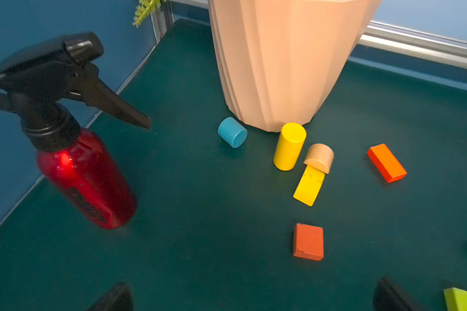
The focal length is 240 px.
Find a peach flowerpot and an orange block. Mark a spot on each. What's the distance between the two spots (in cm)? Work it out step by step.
Peach flowerpot: at (286, 40), depth ~ 22.8 cm
Orange block: at (392, 170), depth ~ 31.6 cm
Difference across the image ~ 19.4 cm
Depth difference = 31.6 - 22.8 = 8.8 cm
Total distance = sqrt(difference across the image**2 + depth difference**2) = sqrt(19.4**2 + 8.8**2) = 21.3 cm
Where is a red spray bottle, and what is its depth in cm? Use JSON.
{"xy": [50, 71], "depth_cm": 14.1}
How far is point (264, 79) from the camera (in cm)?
26.8
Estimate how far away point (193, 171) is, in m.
0.305
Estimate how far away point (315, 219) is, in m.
0.283
